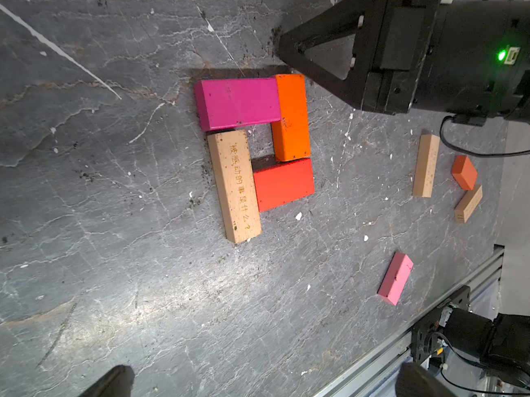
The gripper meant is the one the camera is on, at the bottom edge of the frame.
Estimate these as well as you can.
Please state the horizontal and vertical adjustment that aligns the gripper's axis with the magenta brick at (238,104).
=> 0.019 meters left, 0.075 meters up
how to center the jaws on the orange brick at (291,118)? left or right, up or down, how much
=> 0.020 meters right, 0.064 meters up
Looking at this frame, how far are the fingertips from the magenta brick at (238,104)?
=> about 0.163 meters
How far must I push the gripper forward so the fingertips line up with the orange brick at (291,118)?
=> about 0.169 meters
